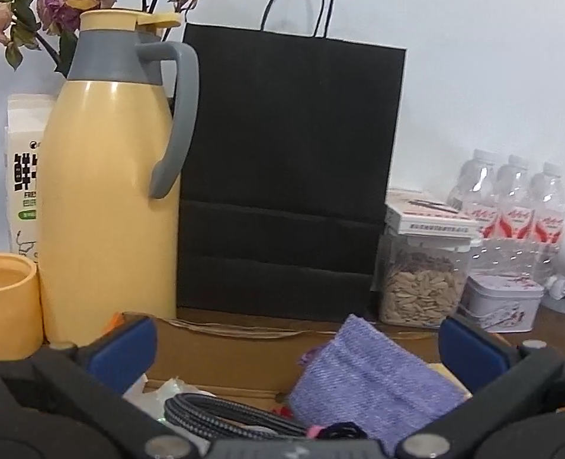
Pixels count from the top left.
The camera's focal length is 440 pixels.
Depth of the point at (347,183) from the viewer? 49 cm
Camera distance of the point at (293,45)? 46 cm
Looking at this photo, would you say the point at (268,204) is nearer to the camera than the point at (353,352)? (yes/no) no
